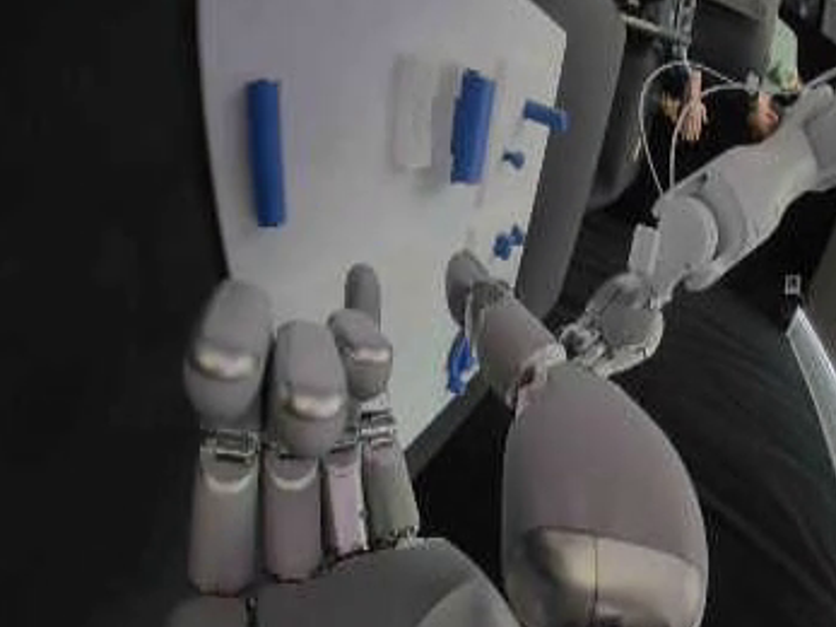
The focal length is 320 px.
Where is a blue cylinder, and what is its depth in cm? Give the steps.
Position in the image: (263, 121)
Opposite edges: (261, 80), (270, 224)
Span in the image = √((270 − 261)² + (224 − 80)²) = 144 px
Real span ≈ 4.8 cm
Distance from the camera = focal length × real span ÷ span in the image = 320 × 4.8 ÷ 144 = 10.7 cm
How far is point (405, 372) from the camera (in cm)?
31.7
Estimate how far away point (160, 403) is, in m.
0.13
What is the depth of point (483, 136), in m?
0.20
